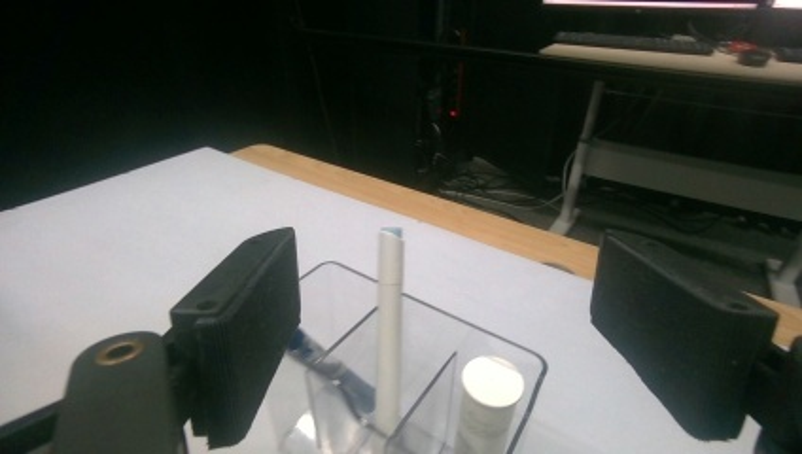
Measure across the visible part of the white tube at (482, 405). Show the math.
Physical size ≈ 2.1 cm
Opposite edges: (463, 403), (513, 409)
Size in the image = √((513 − 463)² + (409 − 403)²) = 50 px
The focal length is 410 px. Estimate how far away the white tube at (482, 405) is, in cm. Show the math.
Distance from the camera = focal length × physical size ÷ size in the image = 410 × 2.1 ÷ 50 = 17.2 cm
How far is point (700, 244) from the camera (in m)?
1.687
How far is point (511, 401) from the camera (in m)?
0.168
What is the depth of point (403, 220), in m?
0.473
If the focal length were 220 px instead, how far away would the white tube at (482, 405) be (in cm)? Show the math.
Distance from the camera = focal length × physical size ÷ size in the image = 220 × 2.1 ÷ 50 = 9.2 cm
